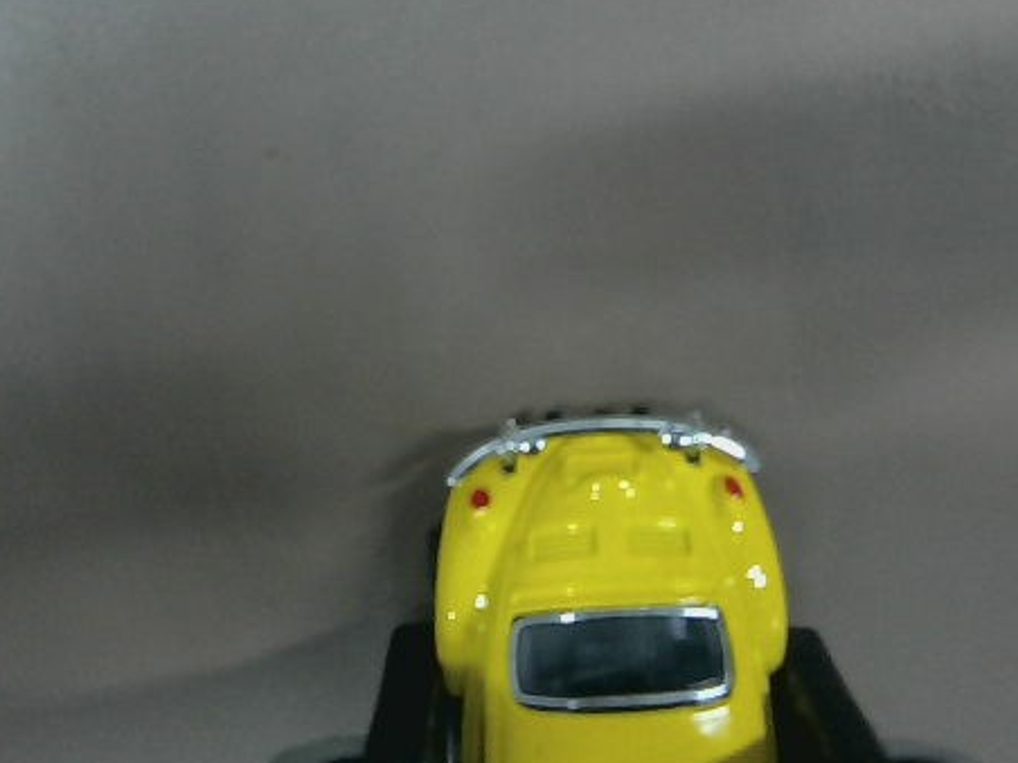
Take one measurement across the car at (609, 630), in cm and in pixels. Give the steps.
Actual span ≈ 4.6 cm
Edge pixels: (435, 630), (787, 630)
Span in pixels = 787 - 435 = 352 px
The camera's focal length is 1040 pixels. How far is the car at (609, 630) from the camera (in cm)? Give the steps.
Distance from the camera = focal length · actual span / span in pixels = 1040 · 4.6 / 352 = 13.6 cm
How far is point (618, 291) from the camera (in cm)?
14.7
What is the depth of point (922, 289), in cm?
14.8
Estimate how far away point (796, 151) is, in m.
0.142
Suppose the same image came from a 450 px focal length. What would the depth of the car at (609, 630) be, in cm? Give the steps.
Distance from the camera = focal length · actual span / span in pixels = 450 · 4.6 / 352 = 5.9 cm
